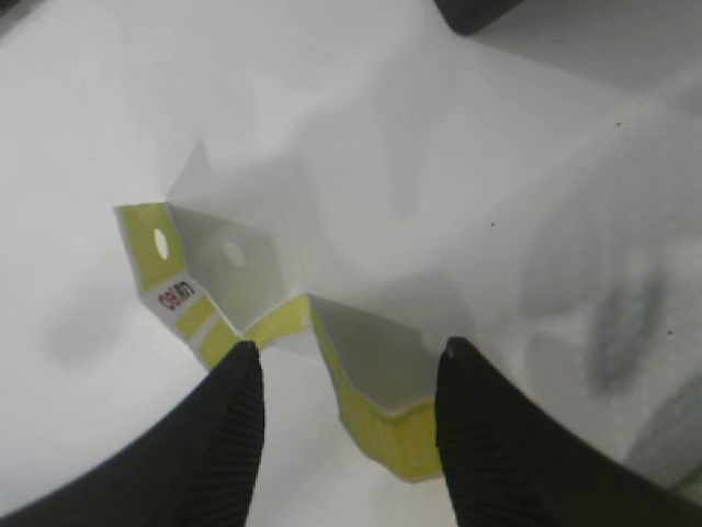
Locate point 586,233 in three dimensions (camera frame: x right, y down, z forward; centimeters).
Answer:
(6.9, -0.3, 15.9)

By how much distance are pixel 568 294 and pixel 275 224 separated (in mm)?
89

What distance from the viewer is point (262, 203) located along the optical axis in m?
0.153

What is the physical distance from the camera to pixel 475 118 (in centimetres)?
15.3

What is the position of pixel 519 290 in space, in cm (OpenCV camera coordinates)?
(4.9, 1.4, 16.0)

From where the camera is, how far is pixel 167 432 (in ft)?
0.267

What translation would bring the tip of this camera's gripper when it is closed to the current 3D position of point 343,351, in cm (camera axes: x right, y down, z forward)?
(-0.1, 0.7, 3.9)

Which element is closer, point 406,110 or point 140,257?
point 140,257

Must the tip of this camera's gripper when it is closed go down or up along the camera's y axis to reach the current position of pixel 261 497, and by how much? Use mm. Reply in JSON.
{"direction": "down", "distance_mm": 51}

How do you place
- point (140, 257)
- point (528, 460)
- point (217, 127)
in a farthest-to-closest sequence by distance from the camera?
point (217, 127) > point (140, 257) > point (528, 460)

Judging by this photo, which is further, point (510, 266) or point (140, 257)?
point (510, 266)

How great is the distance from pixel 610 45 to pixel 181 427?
147mm

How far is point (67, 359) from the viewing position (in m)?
0.154

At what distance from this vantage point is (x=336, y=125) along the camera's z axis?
5.95 inches

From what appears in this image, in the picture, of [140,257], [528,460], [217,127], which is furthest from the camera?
[217,127]

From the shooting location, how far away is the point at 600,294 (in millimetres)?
162

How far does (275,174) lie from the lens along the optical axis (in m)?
0.152

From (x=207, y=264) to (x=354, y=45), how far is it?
0.074 meters

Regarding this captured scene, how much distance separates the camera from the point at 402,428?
0.494 ft

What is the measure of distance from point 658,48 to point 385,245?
0.313 feet

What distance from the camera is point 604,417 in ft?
0.544

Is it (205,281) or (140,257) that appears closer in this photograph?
(140,257)

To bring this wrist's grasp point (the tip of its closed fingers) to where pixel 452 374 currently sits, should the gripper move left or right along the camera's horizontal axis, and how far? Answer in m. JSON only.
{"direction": "right", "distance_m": 0.021}

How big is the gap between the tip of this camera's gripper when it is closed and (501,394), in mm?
40

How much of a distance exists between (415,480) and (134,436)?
8.4 centimetres

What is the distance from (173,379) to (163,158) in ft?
0.207

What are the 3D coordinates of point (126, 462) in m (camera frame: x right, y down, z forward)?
(-0.030, 0.030, 0.073)
